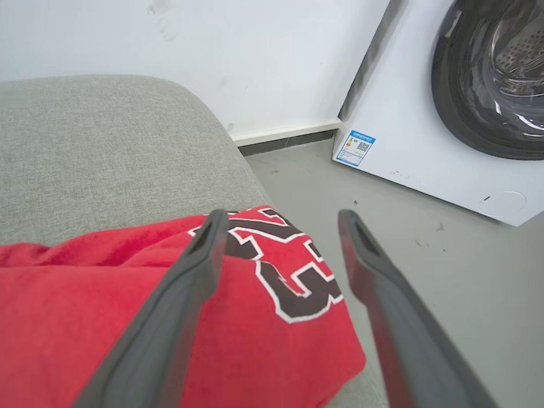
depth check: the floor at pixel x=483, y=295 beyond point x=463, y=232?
no
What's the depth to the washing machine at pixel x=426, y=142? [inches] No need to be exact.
about 29 in
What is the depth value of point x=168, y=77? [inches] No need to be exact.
about 21 in
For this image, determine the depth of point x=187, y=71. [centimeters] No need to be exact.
about 54 cm
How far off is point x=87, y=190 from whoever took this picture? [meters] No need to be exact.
about 0.21 m
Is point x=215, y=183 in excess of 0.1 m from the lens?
yes
